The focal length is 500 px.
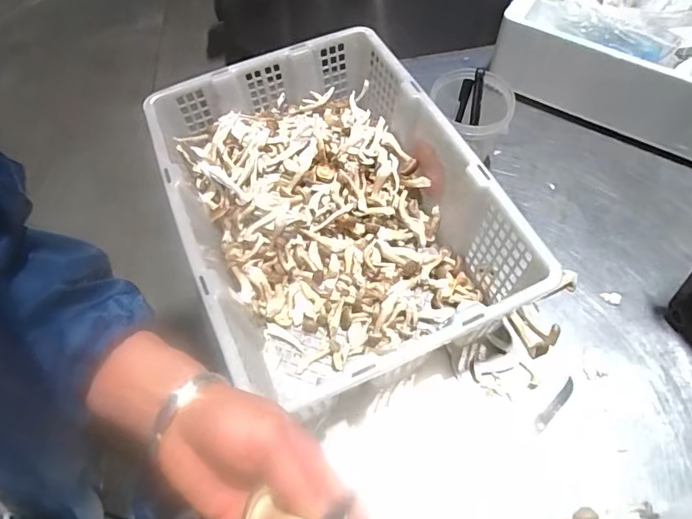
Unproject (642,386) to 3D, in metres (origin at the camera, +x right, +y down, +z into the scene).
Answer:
(0.370, 0.154, 0.646)

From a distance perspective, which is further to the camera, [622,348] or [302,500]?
[622,348]

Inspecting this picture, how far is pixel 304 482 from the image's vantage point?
11.30 inches

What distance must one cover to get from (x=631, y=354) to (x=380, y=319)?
32.9 cm

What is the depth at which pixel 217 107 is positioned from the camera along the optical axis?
2.403ft

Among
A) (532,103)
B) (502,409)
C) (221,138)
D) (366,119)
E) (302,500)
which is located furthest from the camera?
(532,103)

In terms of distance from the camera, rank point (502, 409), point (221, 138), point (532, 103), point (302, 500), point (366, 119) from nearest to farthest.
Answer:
1. point (302, 500)
2. point (502, 409)
3. point (221, 138)
4. point (366, 119)
5. point (532, 103)

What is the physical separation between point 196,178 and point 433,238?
36.7 centimetres

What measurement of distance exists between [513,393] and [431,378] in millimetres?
100

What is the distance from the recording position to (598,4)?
0.847 meters

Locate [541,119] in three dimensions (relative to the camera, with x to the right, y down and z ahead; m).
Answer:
(0.352, -0.256, 0.878)

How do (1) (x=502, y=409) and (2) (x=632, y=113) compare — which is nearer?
(1) (x=502, y=409)

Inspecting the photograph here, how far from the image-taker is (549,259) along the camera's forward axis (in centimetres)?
54.9

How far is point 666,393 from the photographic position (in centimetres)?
64.4

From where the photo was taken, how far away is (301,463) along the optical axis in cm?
29.0

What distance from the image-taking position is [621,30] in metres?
0.785

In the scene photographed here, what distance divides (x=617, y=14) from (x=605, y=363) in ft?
1.967

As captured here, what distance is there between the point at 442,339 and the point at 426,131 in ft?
1.128

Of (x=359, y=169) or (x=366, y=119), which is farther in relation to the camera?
(x=366, y=119)

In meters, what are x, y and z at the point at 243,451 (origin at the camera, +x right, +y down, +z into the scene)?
(-0.058, 0.106, 0.289)

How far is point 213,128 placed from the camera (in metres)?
0.738

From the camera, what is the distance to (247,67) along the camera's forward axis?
28.36 inches

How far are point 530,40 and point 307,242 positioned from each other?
0.513 meters
